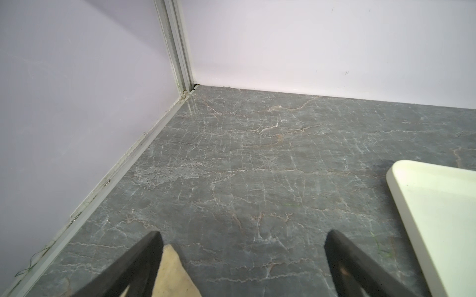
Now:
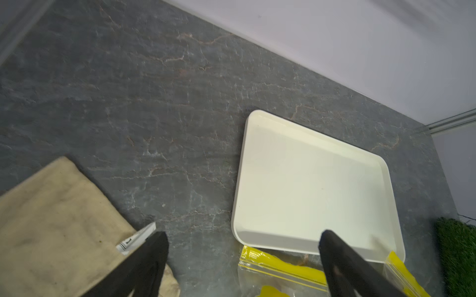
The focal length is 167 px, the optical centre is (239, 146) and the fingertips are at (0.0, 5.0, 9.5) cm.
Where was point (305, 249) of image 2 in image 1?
out of view
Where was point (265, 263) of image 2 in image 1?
out of view
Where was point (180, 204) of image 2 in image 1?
out of view
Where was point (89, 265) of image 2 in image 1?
out of view
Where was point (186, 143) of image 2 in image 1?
[306, 221]
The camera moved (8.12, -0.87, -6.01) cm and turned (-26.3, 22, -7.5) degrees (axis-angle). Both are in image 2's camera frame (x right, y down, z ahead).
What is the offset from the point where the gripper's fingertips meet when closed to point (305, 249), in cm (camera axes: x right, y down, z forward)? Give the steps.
In image 1: out of view, so can't triangulate
Depth by eye ≈ 29.1 cm
Right of the camera ≈ 11.3 cm
Down from the camera ≈ 16.8 cm
Offset = (right, down, depth) - fingertips = (11.3, 16.8, 29.1) - (0.0, 5.0, 9.5) = (11.3, 11.8, 19.6) cm
Between the fingers? no
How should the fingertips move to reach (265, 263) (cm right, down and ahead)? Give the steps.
In image 1: out of view, so can't triangulate
Depth by eye ≈ 26.0 cm
Right of the camera ≈ 4.0 cm
Down from the camera ≈ 17.1 cm
Offset = (right, down, depth) - fingertips = (4.0, 17.1, 26.0) - (0.0, 5.0, 9.5) = (4.0, 12.1, 16.5) cm
Between the fingers? no
